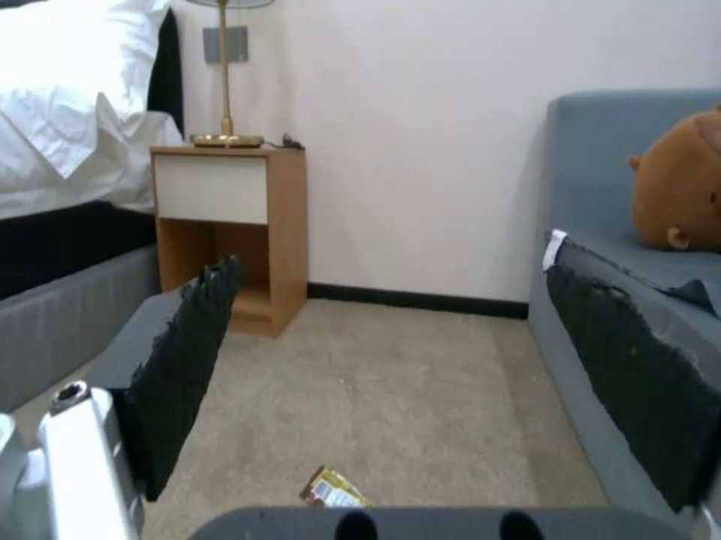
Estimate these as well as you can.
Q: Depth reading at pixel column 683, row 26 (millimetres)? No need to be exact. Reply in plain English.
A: The distance between the lens and pixel column 683, row 26 is 1069 millimeters.
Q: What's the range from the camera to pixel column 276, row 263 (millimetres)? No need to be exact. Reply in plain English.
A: In this image, the depth of pixel column 276, row 263 is roughly 1132 millimeters.
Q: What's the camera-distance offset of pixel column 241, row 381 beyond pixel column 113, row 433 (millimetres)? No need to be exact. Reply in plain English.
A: Taking pixel column 113, row 433 as the reference, pixel column 241, row 381 is farther away by 875 millimeters.
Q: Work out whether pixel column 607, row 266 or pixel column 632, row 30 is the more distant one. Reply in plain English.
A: Comparing pixel column 632, row 30 and pixel column 607, row 266, the more distant object is pixel column 632, row 30.
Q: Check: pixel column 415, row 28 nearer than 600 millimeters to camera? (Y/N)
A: N
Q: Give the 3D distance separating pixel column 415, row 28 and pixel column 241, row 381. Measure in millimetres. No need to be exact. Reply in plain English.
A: The 3D distance between pixel column 415, row 28 and pixel column 241, row 381 comes to 995 millimeters.
